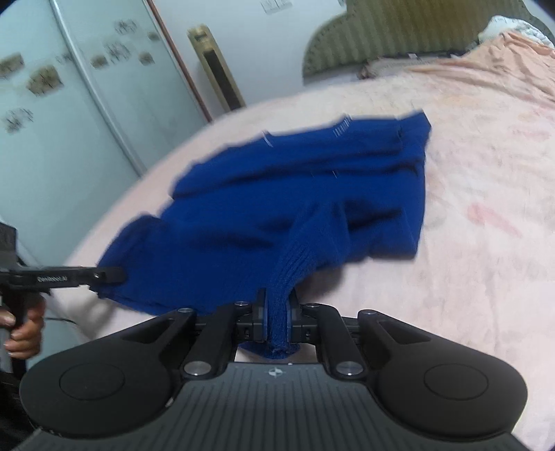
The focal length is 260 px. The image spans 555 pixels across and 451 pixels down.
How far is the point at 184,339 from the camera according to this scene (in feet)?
0.24

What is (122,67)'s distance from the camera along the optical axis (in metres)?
1.01

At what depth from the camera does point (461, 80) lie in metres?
0.44

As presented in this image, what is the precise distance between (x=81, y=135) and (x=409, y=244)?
1231 mm

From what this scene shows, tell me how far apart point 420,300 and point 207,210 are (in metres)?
0.30

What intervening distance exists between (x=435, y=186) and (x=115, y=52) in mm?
1540

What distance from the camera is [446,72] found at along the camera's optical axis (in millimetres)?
494

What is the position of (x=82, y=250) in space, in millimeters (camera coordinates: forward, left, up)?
(511, 471, -47)

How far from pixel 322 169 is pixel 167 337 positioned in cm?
30.9

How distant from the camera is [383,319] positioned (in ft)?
0.27

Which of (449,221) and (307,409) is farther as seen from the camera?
(449,221)

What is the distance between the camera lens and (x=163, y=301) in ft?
0.72

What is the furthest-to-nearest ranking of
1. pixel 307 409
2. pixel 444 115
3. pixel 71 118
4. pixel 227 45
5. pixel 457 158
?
pixel 227 45 → pixel 71 118 → pixel 444 115 → pixel 457 158 → pixel 307 409

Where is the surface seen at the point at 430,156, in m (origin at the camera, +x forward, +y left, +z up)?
(0.283, -0.205, 0.098)

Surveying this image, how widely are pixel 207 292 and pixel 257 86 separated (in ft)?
5.50

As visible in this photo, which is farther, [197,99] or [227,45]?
[197,99]

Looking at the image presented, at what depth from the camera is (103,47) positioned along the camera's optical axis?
0.86m

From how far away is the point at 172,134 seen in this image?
4.518ft

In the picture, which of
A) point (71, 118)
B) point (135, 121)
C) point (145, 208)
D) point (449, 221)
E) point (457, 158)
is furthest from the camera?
point (135, 121)

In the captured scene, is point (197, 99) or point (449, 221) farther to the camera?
point (197, 99)

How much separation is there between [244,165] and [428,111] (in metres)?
0.36

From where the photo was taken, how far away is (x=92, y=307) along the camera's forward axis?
1.035ft

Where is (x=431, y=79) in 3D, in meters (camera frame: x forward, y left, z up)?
(0.523, -0.435, 0.420)
